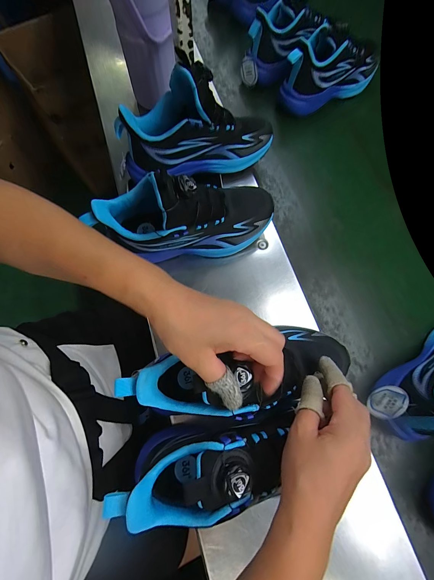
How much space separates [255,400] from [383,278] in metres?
0.315

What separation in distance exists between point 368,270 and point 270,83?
44.3 centimetres

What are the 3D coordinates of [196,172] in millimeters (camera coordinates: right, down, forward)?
(-34, -198, 441)

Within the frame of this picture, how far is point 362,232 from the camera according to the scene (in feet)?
1.484

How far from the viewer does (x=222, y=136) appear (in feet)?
1.315

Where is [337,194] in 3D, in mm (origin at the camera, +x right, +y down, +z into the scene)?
(223, -175, 482)

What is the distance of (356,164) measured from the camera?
502 millimetres

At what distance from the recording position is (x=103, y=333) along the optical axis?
0.385m

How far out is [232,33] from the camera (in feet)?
2.184

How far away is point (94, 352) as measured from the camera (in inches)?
14.83

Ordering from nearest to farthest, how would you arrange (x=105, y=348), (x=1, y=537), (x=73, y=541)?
(x=1, y=537) → (x=73, y=541) → (x=105, y=348)

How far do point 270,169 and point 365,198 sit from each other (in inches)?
7.08

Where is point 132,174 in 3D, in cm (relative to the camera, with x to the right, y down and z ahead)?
(-13.8, -18.7, 42.4)

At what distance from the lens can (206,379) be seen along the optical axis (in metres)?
0.218

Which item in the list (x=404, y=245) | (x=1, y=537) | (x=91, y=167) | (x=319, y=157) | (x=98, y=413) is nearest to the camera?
(x=1, y=537)

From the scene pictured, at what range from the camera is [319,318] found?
1.350 ft

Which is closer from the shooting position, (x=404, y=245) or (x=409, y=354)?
(x=409, y=354)

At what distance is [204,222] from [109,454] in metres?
0.296

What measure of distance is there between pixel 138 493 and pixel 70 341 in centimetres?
22.6

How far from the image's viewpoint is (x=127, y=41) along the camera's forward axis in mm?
408

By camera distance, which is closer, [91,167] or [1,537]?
[1,537]

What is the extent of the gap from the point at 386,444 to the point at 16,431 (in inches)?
16.59

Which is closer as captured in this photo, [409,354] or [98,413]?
[98,413]
